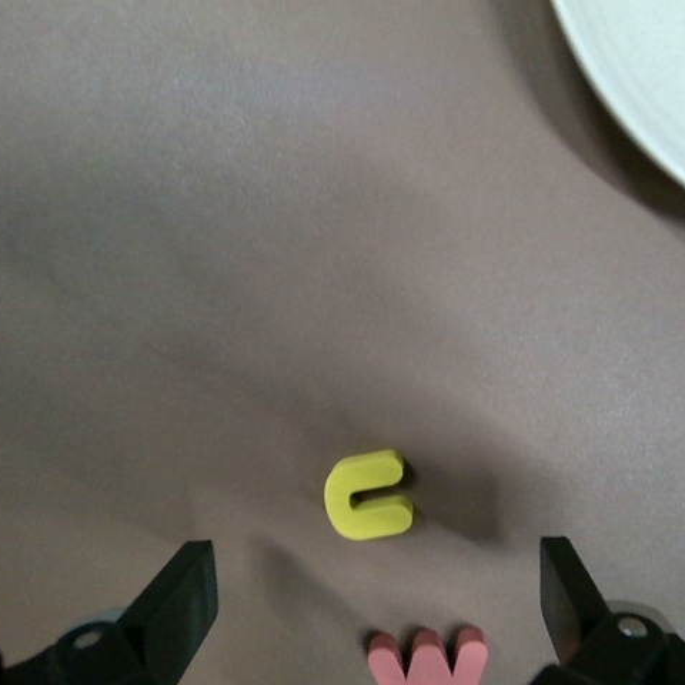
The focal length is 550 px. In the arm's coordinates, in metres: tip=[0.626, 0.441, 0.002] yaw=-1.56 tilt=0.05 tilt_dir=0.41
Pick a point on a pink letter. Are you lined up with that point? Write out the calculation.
Pink letter: pixel (427, 657)
Spot straight below the gripper: (380, 539)
Gap right in the image ≈ 0.015 m
Gap up in the image ≈ -0.034 m
Image right, in the arm's axes = (cos(yaw), sin(yaw)) = (cos(-1.56), sin(-1.56)) = (0.011, -1.000)
Image up, in the arm's axes = (-sin(yaw), cos(yaw)) = (1.000, 0.011)
Move = gap right × image right + gap up × image up = 0.015 × (0.011, -1.000) + (-0.034) × (1.000, 0.011) = (-0.034, -0.015) m
Target = tip + move = (0.626, 0.441) + (-0.034, -0.015) = (0.592, 0.426) m
Length of the move = √((-0.034)² + (-0.015)²) = 0.037 m
Lined up (within 0.02 m)? 0.037 ≥ 0.02, so no
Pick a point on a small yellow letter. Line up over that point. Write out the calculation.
Small yellow letter: pixel (340, 497)
Spot straight below the gripper: (380, 539)
Gap right in the image ≈ -0.010 m
Gap up in the image ≈ 0.017 m
Image right, in the arm's axes = (cos(yaw), sin(yaw)) = (cos(-1.56), sin(-1.56)) = (0.011, -1.000)
Image up, in the arm's axes = (-sin(yaw), cos(yaw)) = (1.000, 0.011)
Move = gap right × image right + gap up × image up = -0.010 × (0.011, -1.000) + 0.017 × (1.000, 0.011) = (0.017, 0.010) m
Target = tip + move = (0.626, 0.441) + (0.017, 0.010) = (0.643, 0.451) m
Length of the move = √(0.017² + 0.010²) = 0.01972 m
Lined up before the move (within 0.02 m)? 0.01972 < 0.02, so yes
